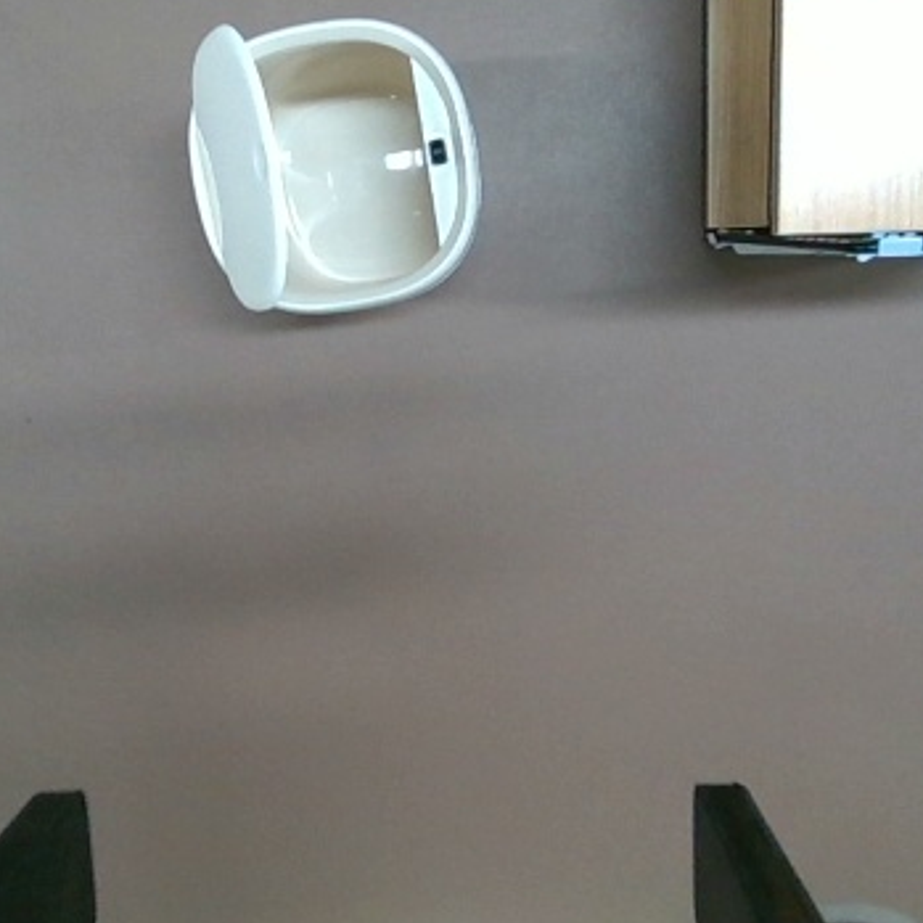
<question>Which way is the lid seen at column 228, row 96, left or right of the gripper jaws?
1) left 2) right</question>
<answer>1</answer>
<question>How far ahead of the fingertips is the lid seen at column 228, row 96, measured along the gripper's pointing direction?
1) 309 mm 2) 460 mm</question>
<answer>1</answer>
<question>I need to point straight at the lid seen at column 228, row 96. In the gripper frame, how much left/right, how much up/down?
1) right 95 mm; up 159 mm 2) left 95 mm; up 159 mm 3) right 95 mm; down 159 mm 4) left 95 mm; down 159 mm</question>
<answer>2</answer>
